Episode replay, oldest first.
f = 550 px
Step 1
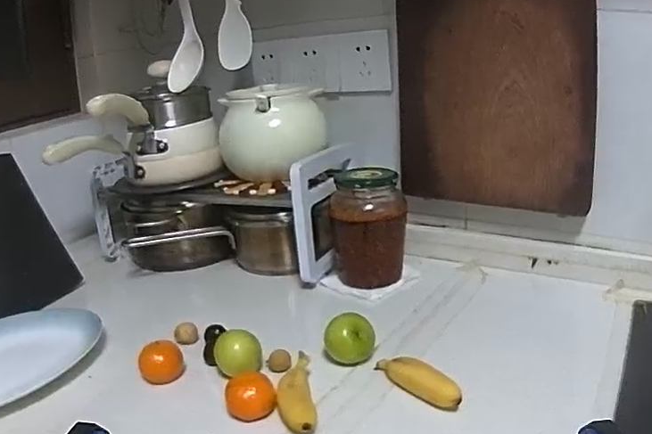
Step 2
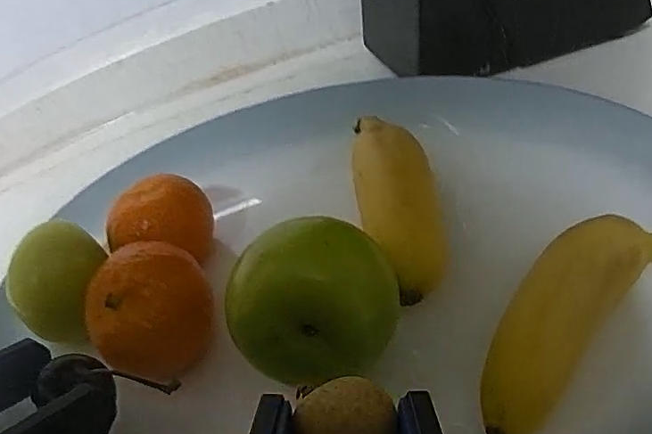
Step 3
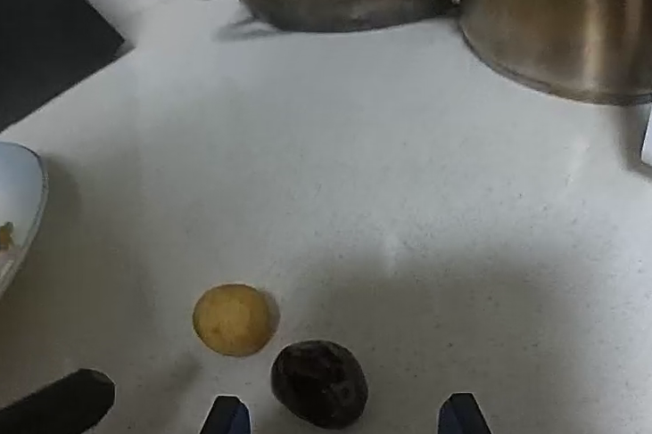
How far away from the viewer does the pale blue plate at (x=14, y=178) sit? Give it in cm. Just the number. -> 26.5
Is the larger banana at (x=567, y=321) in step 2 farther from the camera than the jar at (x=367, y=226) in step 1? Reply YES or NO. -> NO
